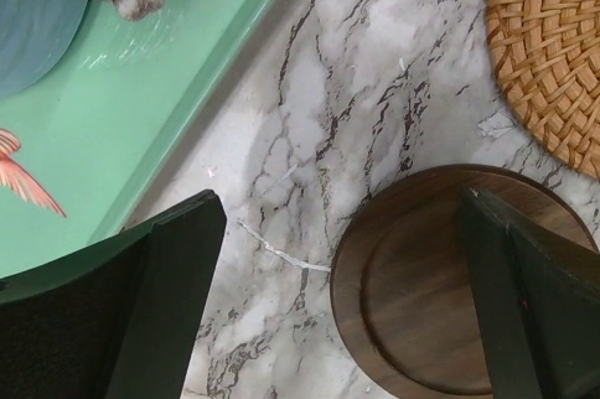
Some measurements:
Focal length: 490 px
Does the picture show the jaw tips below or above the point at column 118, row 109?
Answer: below
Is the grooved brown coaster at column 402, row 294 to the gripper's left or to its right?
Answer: right
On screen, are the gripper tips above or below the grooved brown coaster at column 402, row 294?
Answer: above
